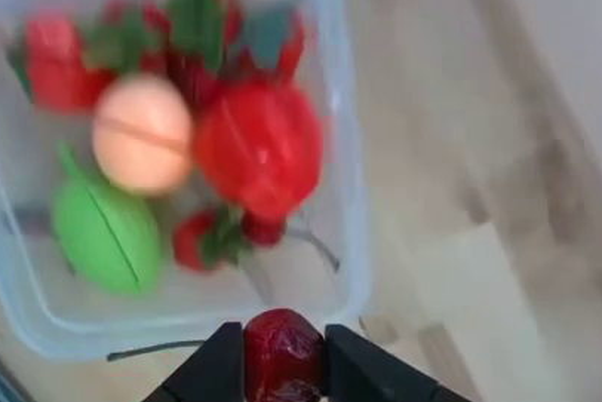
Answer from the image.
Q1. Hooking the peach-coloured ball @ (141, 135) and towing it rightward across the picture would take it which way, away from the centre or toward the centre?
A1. toward the centre

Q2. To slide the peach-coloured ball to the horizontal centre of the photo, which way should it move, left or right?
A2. right

